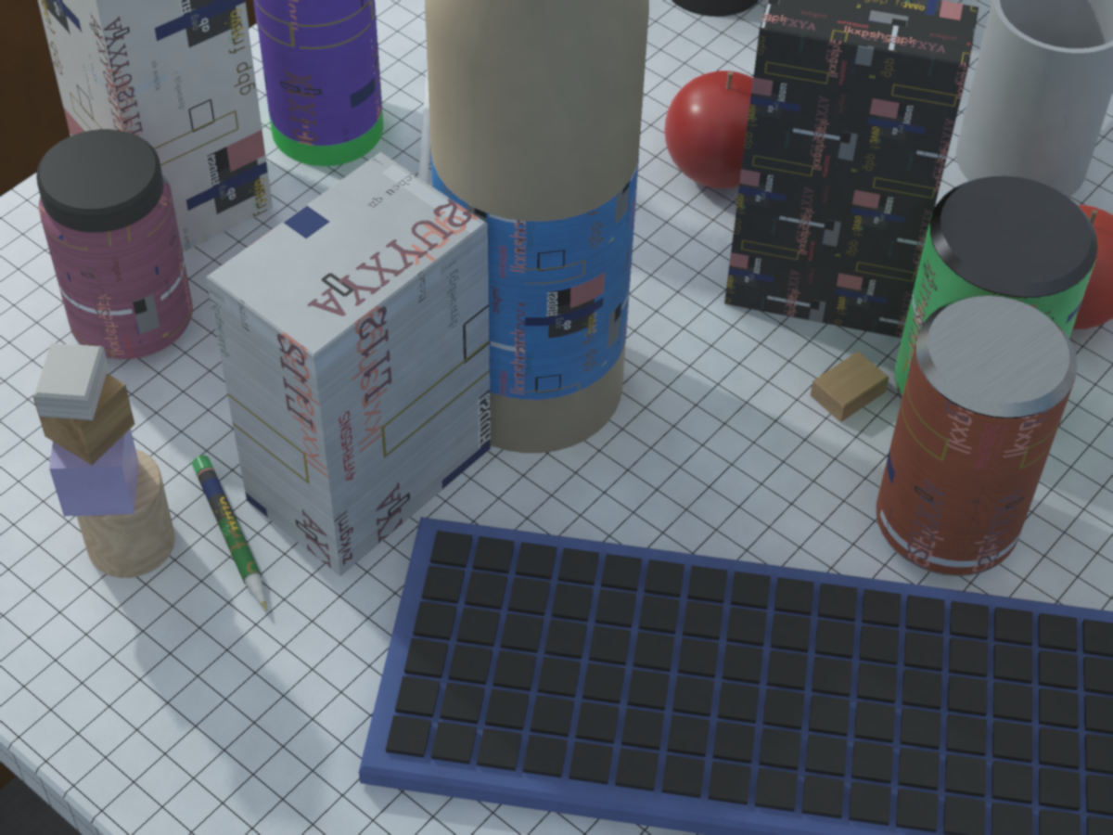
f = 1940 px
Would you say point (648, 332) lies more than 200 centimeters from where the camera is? No.
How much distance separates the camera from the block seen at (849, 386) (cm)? About 92.5 centimeters.
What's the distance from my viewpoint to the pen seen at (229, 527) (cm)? About 87.3 centimeters.
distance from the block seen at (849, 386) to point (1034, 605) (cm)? About 14.2 centimeters.
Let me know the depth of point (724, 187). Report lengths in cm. About 100.9 centimeters.
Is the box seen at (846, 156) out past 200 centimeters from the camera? No.
